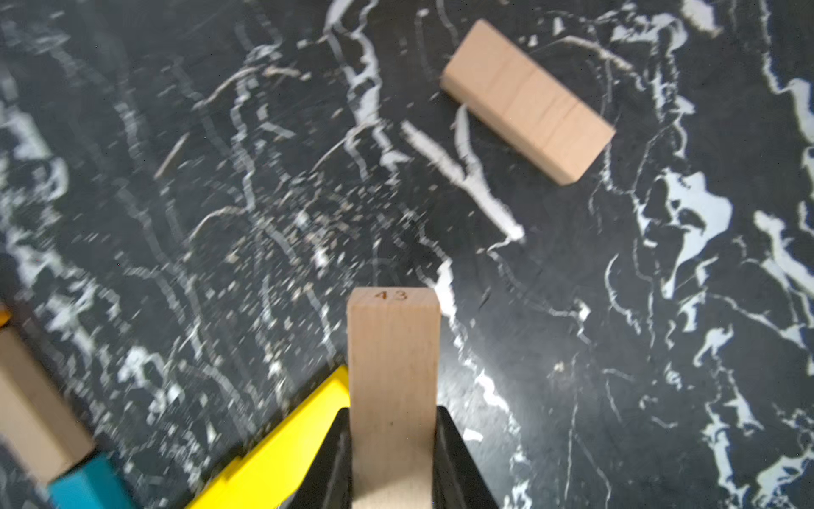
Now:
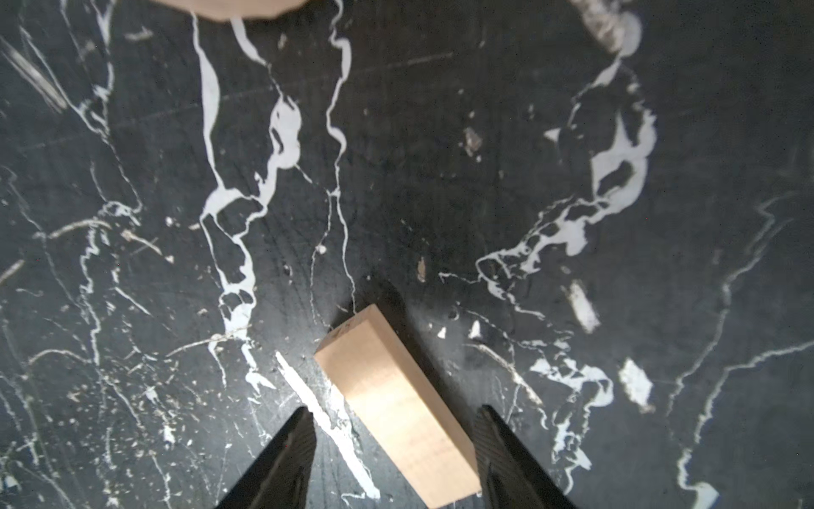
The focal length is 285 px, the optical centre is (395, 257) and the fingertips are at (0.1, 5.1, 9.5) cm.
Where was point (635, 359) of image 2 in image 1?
out of view
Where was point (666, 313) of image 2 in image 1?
out of view
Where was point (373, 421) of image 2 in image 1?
[508, 107]
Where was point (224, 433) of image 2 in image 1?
[370, 231]
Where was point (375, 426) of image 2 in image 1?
[510, 113]
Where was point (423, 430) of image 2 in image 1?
[550, 95]
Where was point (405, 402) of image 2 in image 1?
[531, 73]
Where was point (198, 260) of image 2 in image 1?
[327, 67]
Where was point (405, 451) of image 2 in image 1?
[539, 128]
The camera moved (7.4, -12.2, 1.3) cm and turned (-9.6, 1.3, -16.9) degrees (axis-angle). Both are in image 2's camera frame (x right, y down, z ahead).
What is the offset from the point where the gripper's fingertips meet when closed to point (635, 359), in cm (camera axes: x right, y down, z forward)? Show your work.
Same point in image 1: out of view, so can't triangulate
Depth by eye ≈ 10.1 cm
Right of the camera ≈ 8.6 cm
Down from the camera ≈ 3.4 cm
From the fingertips = (right, down, depth) - fingertips = (8.6, 3.4, 10.1) - (0.1, 5.1, 9.5) = (8.5, -1.7, 0.6) cm
Between the fingers? no
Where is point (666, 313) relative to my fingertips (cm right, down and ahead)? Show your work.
Same point in image 1: out of view, so can't triangulate
Depth by eye ≈ 9.6 cm
Right of the camera ≈ 9.1 cm
Down from the camera ≈ 1.7 cm
From the fingertips = (right, down, depth) - fingertips = (9.1, 1.7, 9.6) - (0.1, 5.1, 9.5) = (9.0, -3.4, 0.1) cm
Between the fingers? no
